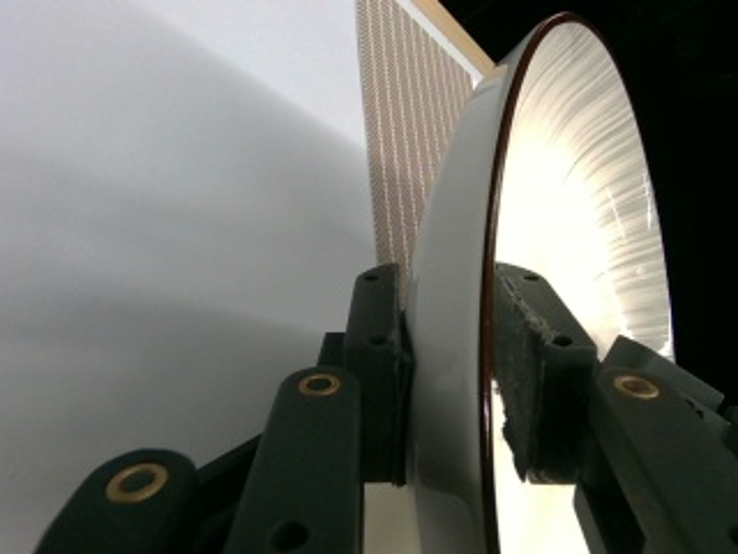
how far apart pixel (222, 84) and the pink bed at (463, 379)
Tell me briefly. I can't see the pink bed here.
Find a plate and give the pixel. (577, 208)
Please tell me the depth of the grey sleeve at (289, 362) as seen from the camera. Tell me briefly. I can't spot any grey sleeve.
